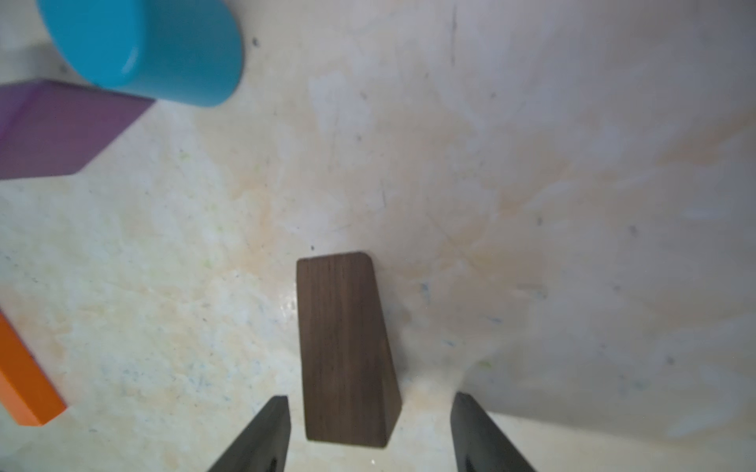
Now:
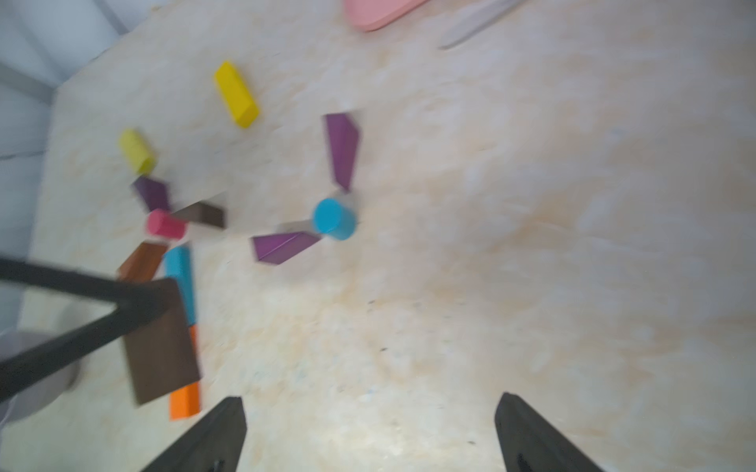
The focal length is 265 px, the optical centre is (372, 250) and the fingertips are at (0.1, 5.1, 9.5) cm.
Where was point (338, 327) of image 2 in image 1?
[250, 314]
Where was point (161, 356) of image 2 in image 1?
out of view
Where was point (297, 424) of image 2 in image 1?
[216, 439]
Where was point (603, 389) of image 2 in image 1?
out of view
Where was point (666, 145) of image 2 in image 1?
out of view
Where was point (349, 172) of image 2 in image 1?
out of view
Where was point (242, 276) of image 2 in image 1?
[17, 198]
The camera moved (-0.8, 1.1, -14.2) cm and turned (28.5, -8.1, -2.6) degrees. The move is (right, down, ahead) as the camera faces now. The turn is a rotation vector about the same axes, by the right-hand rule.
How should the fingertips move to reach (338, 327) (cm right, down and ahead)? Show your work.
In image 1: (250, 314)
Lens distortion: small
Corrected for the turn = (250, 314) rotated by (-28.5, 8.1, 2.6) degrees = (259, 471)
Shift in y = 471 - 327 = 144 px
Pixels from centre = 471 - 250 = 221 px
Depth = (focal length * move down - pixels from centre * move ahead) / shift = (265 * 1.1 - 221 * (-14.2)) / 144 = (291.5 - (-3138.2)) / 144 = 3429.7 / 144 = 23.8 cm
Right of the camera ~ -3.1 cm
Down from the camera ~ 6.4 cm
From the fingertips = (right, down, depth) - fingertips = (-3.1, 6.4, 23.8) - (0.1, 5.1, 9.5) = (-3.2, 1.3, 14.3) cm
Between the fingers? no
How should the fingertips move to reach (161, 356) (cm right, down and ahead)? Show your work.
In image 1: out of view, so can't triangulate
Depth by eye ~ 13.9 cm
Right of the camera ~ -11.1 cm
Down from the camera ~ 5.2 cm
From the fingertips = (right, down, depth) - fingertips = (-11.1, 5.2, 13.9) - (0.1, 5.1, 9.5) = (-11.2, 0.1, 4.4) cm
Between the fingers? no
